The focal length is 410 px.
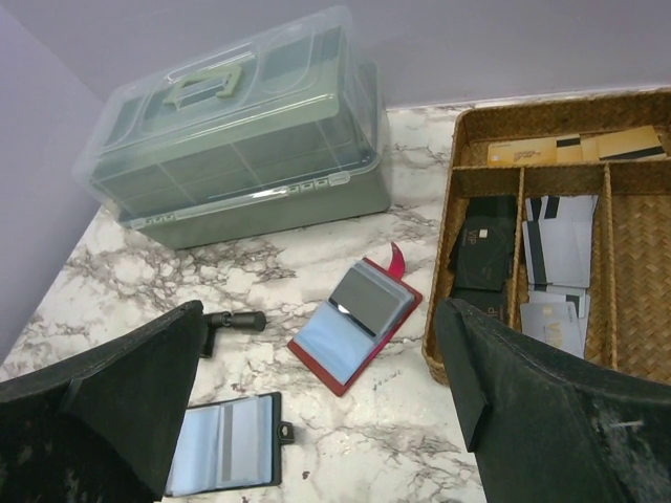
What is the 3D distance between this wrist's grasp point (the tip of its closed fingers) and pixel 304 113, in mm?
345

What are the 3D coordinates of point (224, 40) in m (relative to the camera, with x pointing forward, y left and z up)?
(0.678, 0.189, 0.356)

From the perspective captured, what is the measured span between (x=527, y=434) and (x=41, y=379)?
0.097 m

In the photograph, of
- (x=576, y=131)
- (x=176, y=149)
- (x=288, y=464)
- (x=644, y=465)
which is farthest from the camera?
(x=576, y=131)

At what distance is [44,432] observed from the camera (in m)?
0.069

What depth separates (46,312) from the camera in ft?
2.529

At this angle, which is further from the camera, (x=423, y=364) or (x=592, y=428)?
(x=423, y=364)

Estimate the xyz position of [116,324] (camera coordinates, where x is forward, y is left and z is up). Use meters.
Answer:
(0.684, 0.372, -0.117)

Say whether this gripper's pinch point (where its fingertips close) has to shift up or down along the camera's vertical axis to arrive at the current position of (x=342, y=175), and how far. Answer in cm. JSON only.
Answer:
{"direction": "up", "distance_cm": 11.6}

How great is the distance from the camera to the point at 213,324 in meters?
0.576

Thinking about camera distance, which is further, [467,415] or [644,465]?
[467,415]

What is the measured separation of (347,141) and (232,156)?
0.143 m

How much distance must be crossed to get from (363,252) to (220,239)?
0.250 m

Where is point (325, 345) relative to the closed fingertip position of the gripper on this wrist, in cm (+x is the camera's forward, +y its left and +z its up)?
(36.0, 1.1, -9.3)

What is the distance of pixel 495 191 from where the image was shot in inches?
20.74

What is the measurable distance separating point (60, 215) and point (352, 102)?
73.7 cm

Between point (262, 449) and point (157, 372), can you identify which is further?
point (262, 449)

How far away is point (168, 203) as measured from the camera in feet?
1.917

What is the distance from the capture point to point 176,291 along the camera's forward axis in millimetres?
670

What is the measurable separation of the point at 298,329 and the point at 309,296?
49mm

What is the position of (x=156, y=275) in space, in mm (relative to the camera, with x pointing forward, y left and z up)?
(710, 316, -36)

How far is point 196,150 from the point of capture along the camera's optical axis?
19.59 inches

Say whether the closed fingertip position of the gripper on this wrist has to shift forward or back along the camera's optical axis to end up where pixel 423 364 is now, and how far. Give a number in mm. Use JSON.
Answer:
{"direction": "forward", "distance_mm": 318}

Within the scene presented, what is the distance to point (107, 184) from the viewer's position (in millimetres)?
563

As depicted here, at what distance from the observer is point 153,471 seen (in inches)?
4.23

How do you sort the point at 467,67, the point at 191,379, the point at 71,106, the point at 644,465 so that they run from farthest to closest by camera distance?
the point at 71,106 > the point at 467,67 > the point at 191,379 > the point at 644,465

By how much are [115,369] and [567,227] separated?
503 millimetres
